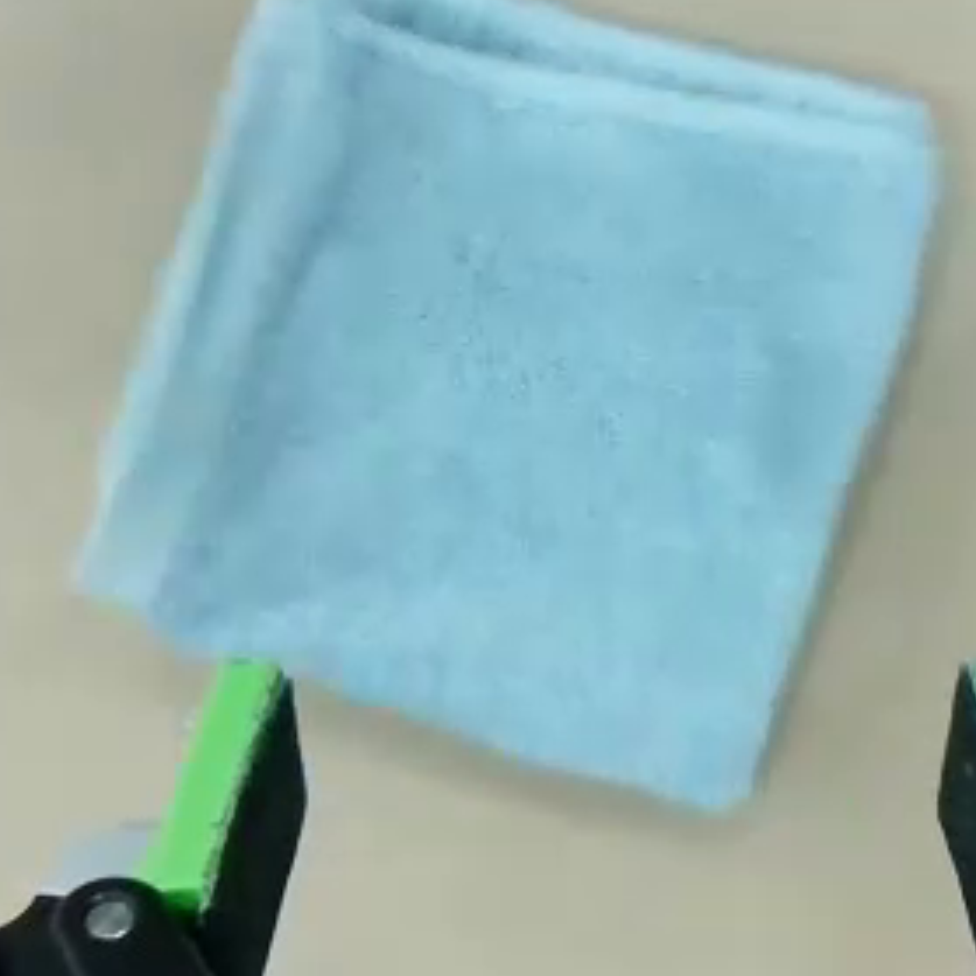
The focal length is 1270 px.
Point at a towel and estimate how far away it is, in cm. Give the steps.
Location: (515, 372)
Opposite edges: (399, 712), (626, 31)
Size in pixels = √((626 - 399)² + (712 - 31)²) = 718 px
Actual size ≈ 17.3 cm
Distance = focal length × actual size / size in pixels = 1270 × 17.3 / 718 = 30.6 cm
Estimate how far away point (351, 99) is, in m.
0.295
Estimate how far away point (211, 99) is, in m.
0.334
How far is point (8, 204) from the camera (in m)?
0.337
